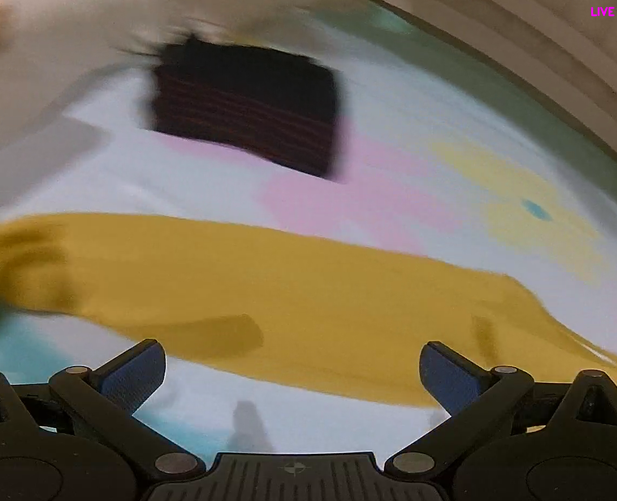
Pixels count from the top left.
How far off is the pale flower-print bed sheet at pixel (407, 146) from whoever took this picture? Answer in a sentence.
Along the camera's viewing axis, the pale flower-print bed sheet at pixel (407, 146) is 46.5 centimeters out.
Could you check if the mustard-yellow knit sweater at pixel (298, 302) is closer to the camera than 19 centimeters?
no
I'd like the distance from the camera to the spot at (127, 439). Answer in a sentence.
The depth of the spot at (127, 439) is 6.5 centimeters.
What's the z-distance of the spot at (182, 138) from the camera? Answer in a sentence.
The spot at (182, 138) has a depth from the camera of 33.3 centimeters.
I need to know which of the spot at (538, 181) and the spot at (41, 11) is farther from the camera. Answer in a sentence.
From the camera's viewpoint, the farther of the spot at (538, 181) and the spot at (41, 11) is the spot at (538, 181).
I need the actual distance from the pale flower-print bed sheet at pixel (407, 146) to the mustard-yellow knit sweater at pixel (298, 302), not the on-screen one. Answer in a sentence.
As the crow flies, the pale flower-print bed sheet at pixel (407, 146) to the mustard-yellow knit sweater at pixel (298, 302) is 29.4 centimeters.
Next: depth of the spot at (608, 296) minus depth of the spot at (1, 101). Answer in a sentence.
The additional distance from the camera to the spot at (608, 296), beyond the spot at (1, 101), is 19.3 centimeters.
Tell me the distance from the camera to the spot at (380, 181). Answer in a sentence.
The spot at (380, 181) has a depth from the camera of 39.1 centimeters.
